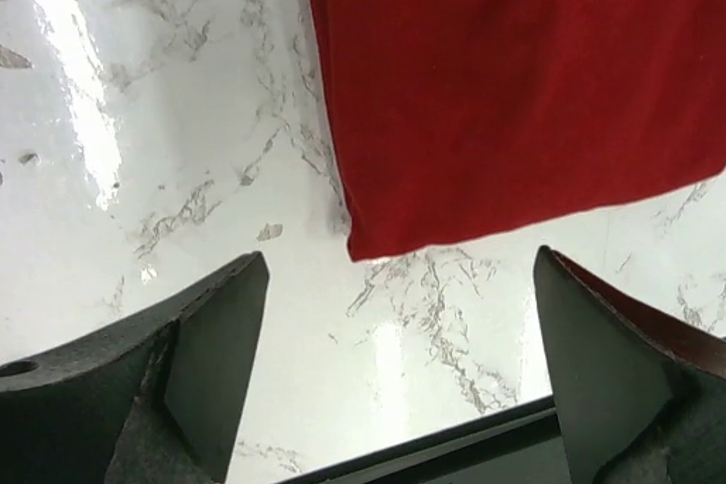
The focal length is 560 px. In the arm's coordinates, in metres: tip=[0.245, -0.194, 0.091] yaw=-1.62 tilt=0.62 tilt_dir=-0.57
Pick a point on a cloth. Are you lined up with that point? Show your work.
Cloth: at (534, 21)
Where the gripper would land if lowered straight down: (335, 183)
Gap right in the image ≈ 0.070 m
Gap up in the image ≈ 0.059 m
Image right, in the arm's axes = (cos(yaw), sin(yaw)) = (cos(-1.62), sin(-1.62)) = (-0.049, -0.999)
Image up, in the arm's axes = (-sin(yaw), cos(yaw)) = (0.999, -0.049)
Move = gap right × image right + gap up × image up = 0.070 × (-0.049, -0.999) + 0.059 × (0.999, -0.049) = (0.056, -0.073) m
Target = tip + move = (0.245, -0.194) + (0.056, -0.073) = (0.301, -0.267) m
Distance to move = √(0.056² + (-0.073)²) = 0.092 m
Lined up (within 0.02 m)? 0.092 ≥ 0.02, so no
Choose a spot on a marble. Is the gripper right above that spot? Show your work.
Marble: at (136, 130)
Where the gripper would land if lowered straight down: (335, 183)
Gap right in the image ≈ -0.068 m
Gap up in the image ≈ 0.025 m
Image right, in the arm's axes = (cos(yaw), sin(yaw)) = (cos(-1.62), sin(-1.62)) = (-0.049, -0.999)
Image up, in the arm's axes = (-sin(yaw), cos(yaw)) = (0.999, -0.049)
Move = gap right × image right + gap up × image up = -0.068 × (-0.049, -0.999) + 0.025 × (0.999, -0.049) = (0.028, 0.067) m
Target = tip + move = (0.245, -0.194) + (0.028, 0.067) = (0.273, -0.127) m
Distance to move = √(0.028² + 0.067²) = 0.073 m
Lined up (within 0.02 m)? 0.073 ≥ 0.02, so no
